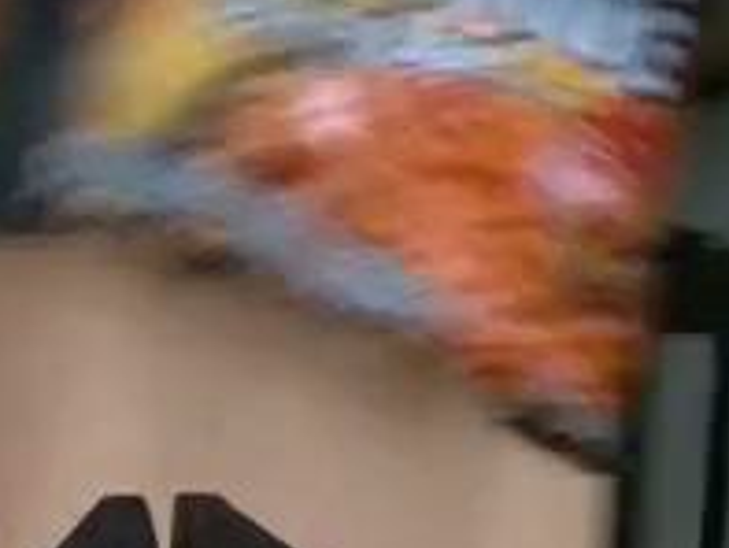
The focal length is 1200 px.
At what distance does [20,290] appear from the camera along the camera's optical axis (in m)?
0.178

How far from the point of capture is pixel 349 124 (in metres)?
0.186

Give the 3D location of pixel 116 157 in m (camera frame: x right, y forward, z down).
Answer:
(-0.033, 0.160, -0.016)

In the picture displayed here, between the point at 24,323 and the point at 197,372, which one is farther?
the point at 197,372

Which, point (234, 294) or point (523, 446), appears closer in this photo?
point (234, 294)

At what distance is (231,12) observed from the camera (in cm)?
17.4

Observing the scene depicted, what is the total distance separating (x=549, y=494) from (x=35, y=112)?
6.56 inches

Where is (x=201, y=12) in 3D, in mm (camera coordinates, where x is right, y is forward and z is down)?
(-23, 171, -37)

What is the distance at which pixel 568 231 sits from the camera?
221 millimetres

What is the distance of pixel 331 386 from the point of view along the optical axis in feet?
0.754

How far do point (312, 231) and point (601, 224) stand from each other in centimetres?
6.9

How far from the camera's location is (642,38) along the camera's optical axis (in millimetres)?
246

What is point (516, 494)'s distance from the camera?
273mm

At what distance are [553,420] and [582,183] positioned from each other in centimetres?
4.2

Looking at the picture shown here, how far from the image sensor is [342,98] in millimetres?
185

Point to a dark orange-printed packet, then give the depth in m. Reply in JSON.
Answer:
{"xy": [383, 16], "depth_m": 0.193}

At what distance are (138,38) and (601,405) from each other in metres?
0.113

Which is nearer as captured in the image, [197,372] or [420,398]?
[197,372]
